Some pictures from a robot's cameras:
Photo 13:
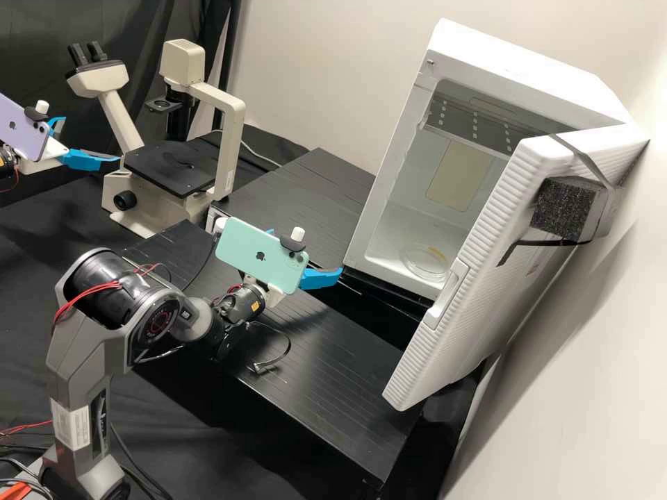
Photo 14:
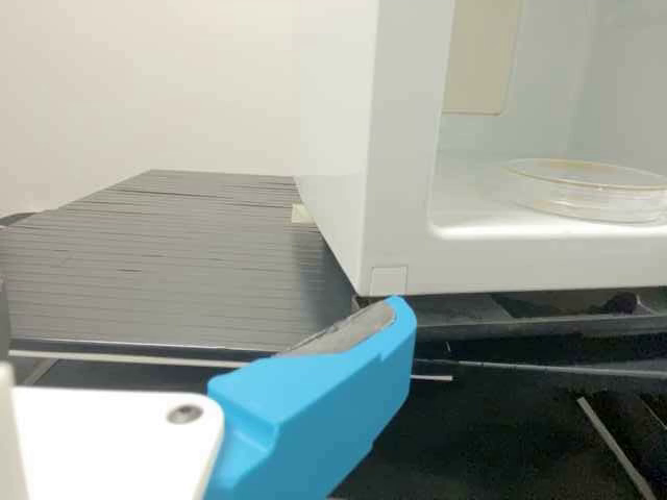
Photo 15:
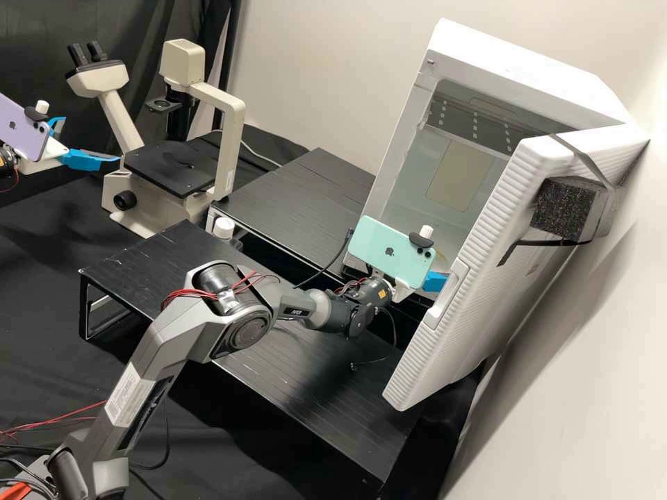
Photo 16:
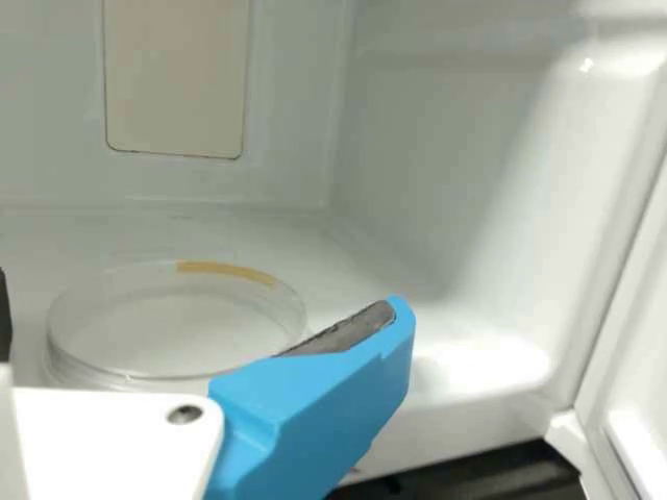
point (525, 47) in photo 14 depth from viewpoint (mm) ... 470
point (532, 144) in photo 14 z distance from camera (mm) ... 501
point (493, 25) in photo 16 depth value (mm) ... 238
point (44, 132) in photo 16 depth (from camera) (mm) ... 337
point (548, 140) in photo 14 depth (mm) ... 501
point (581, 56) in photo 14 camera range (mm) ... 476
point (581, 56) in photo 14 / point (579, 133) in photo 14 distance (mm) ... 76
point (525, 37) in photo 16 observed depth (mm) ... 220
